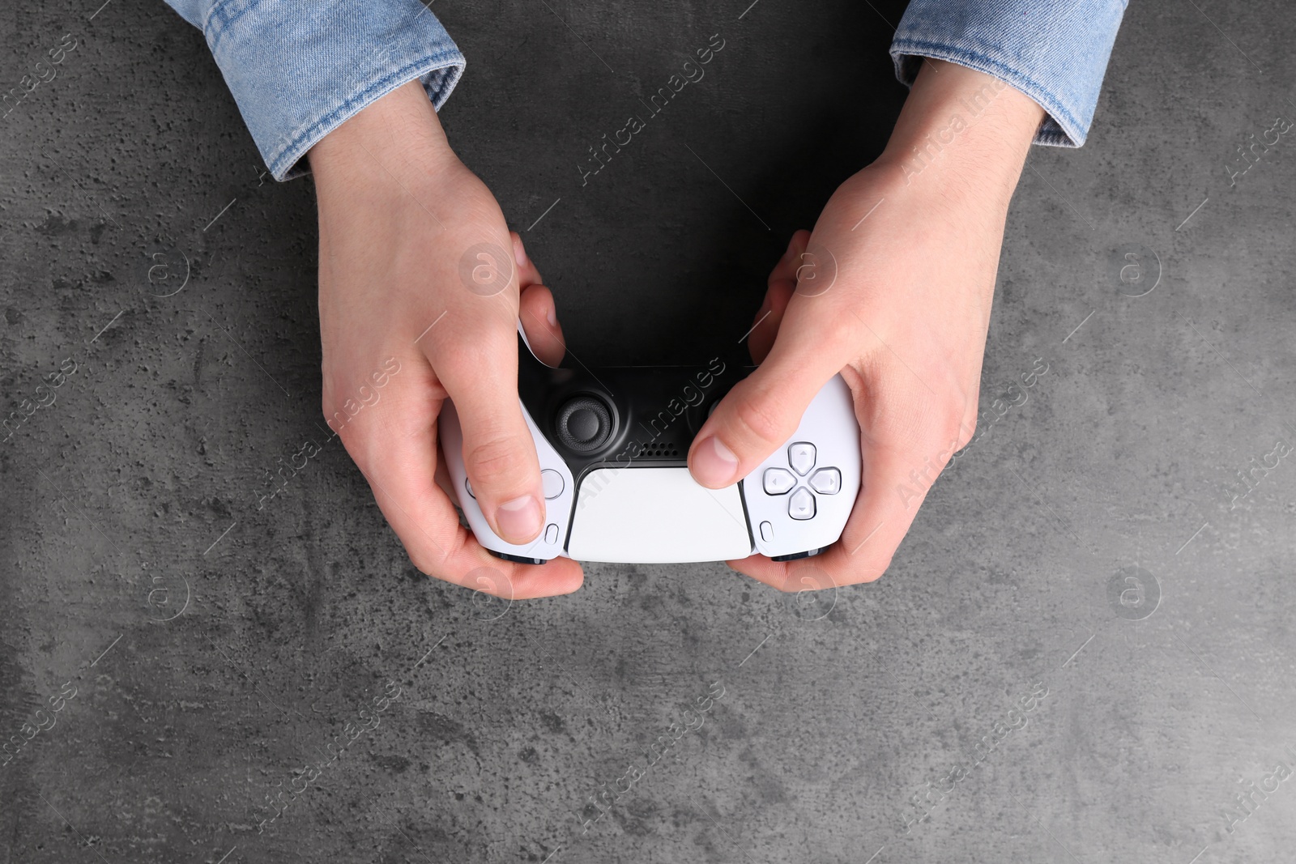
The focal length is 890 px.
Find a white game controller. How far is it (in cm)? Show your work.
Location: (651, 475)
Opposite edges: (445, 449), (857, 487)
Span in the image = √((857 − 445)² + (487 − 449)²) = 414 px
Physical span ≈ 15.3 cm
Distance from the camera = focal length × physical span ÷ span in the image = 890 × 15.3 ÷ 414 = 32.9 cm
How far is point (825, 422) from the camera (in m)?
0.325
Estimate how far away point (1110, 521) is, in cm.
40.3
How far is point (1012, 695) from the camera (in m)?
0.400
